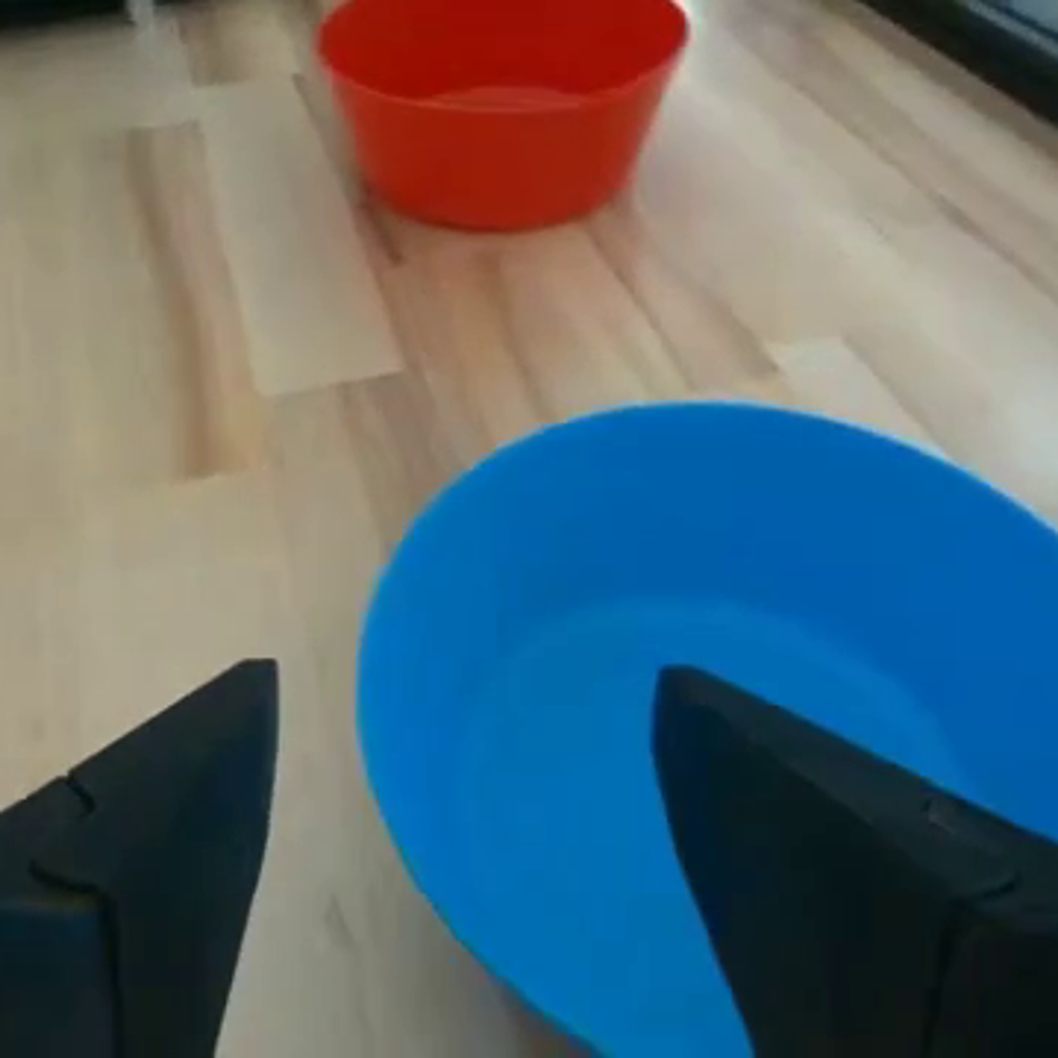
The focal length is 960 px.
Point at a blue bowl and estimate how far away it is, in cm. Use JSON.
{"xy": [745, 542], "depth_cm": 19.2}
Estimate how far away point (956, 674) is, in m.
0.171
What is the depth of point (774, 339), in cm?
26.5
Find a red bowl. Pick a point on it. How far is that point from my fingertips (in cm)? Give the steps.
Where the fingertips would meet: at (485, 699), depth ≈ 10.9 cm
Red bowl: at (456, 145), depth ≈ 28.3 cm
Ahead = object depth − fingertip depth = 28.3 − 10.9 = 17.4 cm
Right of the fingertips ≈ 0.8 cm
Down from the fingertips ≈ -13.4 cm
Total distance = √(ahead² + right² + down²) = √(17.4² + 0.8² + (-13.4)²) = 22.0 cm
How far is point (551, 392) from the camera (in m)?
0.256
